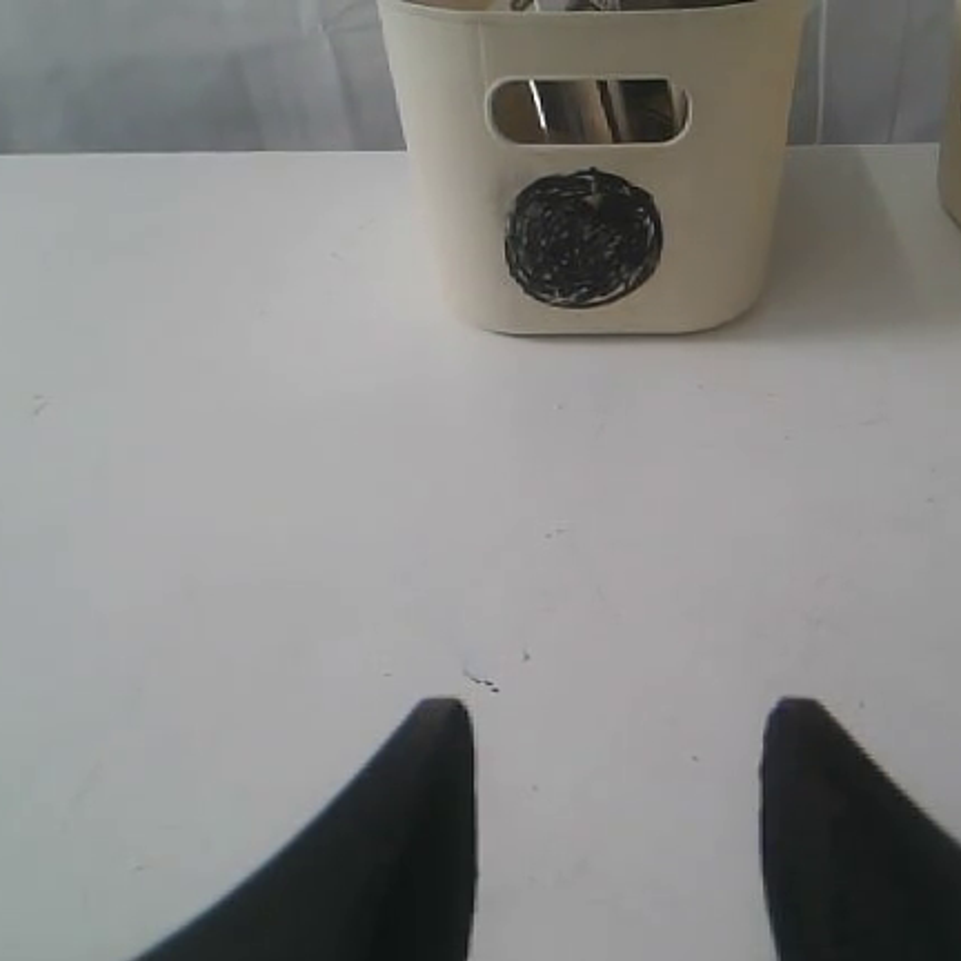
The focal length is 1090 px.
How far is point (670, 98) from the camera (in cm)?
44.0
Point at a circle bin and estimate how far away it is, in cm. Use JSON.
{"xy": [559, 239], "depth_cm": 46.1}
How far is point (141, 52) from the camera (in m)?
0.73
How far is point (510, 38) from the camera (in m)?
0.40
